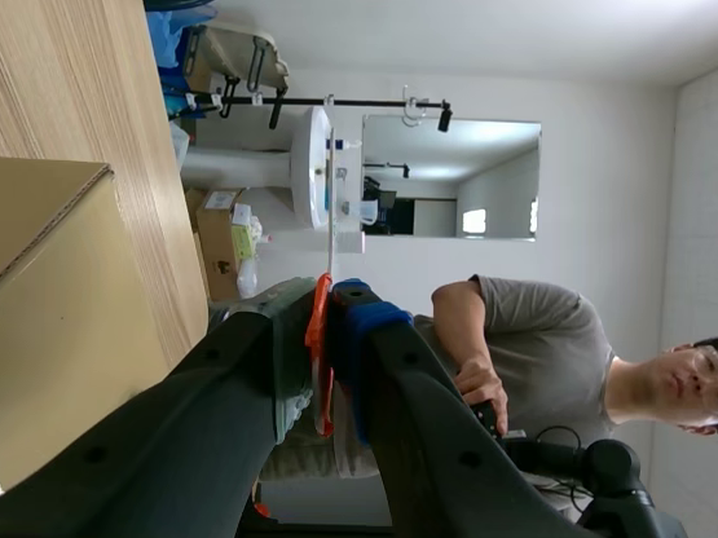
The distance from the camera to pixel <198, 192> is 2.2 m.
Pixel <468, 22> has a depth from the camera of 1.8 m.
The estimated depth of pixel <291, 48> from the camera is 2.1 m.
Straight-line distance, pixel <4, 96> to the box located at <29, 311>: 0.2 m.
